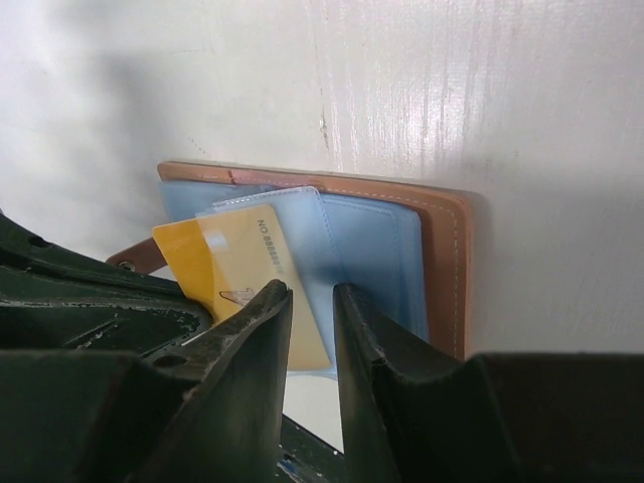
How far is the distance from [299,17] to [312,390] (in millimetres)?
178

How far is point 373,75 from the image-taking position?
108mm

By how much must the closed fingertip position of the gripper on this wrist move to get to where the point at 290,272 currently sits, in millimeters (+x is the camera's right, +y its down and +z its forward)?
(-9, -5, 7)

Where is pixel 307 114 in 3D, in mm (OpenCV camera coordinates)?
(-4, -40, 128)

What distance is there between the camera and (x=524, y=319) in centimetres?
11.3

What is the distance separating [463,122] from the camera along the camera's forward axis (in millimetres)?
99

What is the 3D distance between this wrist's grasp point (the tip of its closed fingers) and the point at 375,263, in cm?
3.0

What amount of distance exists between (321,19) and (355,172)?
45mm

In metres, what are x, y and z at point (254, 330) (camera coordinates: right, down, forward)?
(-0.015, 0.021, 0.091)

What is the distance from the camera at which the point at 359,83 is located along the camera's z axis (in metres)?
0.112

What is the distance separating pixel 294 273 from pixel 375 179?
53 millimetres

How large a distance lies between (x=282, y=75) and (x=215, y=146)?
5.2 centimetres

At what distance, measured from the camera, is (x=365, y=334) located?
3.50 inches

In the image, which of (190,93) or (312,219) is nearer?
(312,219)

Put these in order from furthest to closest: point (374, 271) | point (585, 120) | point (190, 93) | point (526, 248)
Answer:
point (190, 93) > point (374, 271) > point (526, 248) > point (585, 120)

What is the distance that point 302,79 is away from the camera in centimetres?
12.4

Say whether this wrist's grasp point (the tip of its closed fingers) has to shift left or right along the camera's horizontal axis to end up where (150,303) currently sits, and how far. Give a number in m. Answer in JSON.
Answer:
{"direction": "left", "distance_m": 0.069}

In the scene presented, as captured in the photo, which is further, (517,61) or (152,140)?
(152,140)

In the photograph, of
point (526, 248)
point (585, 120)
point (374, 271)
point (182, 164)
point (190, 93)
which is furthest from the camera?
point (182, 164)

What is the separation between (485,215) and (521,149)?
0.066 ft

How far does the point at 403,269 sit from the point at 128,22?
0.153 m

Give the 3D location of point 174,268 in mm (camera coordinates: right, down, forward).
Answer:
(-61, 13, 167)

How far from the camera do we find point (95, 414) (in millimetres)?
30

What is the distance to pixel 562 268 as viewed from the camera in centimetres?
10.0

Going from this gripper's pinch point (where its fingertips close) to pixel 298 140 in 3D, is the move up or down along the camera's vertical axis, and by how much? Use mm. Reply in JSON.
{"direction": "up", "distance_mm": 52}

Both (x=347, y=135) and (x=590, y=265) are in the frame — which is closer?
(x=590, y=265)

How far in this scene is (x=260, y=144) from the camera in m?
0.149
